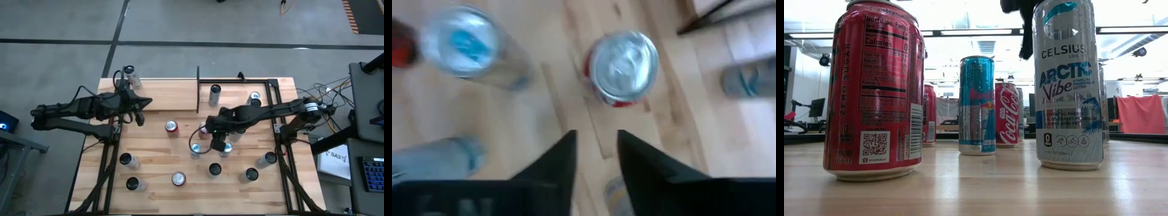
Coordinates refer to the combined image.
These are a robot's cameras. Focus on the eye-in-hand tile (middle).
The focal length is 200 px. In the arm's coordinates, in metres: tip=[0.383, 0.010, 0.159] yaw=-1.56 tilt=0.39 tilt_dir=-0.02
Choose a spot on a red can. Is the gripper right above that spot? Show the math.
Red can: pixel (623, 67)
Where the gripper would land: (589, 124)
Offset right in the picture: about 0.022 m
Offset up in the picture: about 0.051 m
Picture right, in the arm's axes = (cos(yaw), sin(yaw)) = (cos(-1.56), sin(-1.56)) = (0.011, -1.000)
Picture up, in the arm's axes = (-sin(yaw), cos(yaw)) = (1.000, 0.011)
Move = offset right * picture right + offset up * picture up = 0.022 * (0.011, -1.000) + 0.051 * (1.000, 0.011) = (0.051, -0.021) m
New position = tip + move = (0.383, 0.010) + (0.051, -0.021) = (0.434, -0.011) m
Length of the move = sqrt(0.051^2 + (-0.021)^2) = 0.055 m
Lined up (within 0.02 m)? 0.055 >= 0.02, so no
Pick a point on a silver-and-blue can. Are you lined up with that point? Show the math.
Silver-and-blue can: pixel (472, 44)
Where the gripper would land: (589, 124)
Offset right in the picture: about -0.090 m
Offset up in the picture: about 0.063 m
Picture right, in the arm's axes = (cos(yaw), sin(yaw)) = (cos(-1.56), sin(-1.56)) = (0.011, -1.000)
Picture up, in the arm's axes = (-sin(yaw), cos(yaw)) = (1.000, 0.011)
Move = offset right * picture right + offset up * picture up = -0.090 * (0.011, -1.000) + 0.063 * (1.000, 0.011) = (0.062, 0.091) m
New position = tip + move = (0.383, 0.010) + (0.062, 0.091) = (0.445, 0.101) m
Length of the move = sqrt(0.062^2 + 0.091^2) = 0.110 m
Lined up (within 0.02 m)? 0.110 >= 0.02, so no
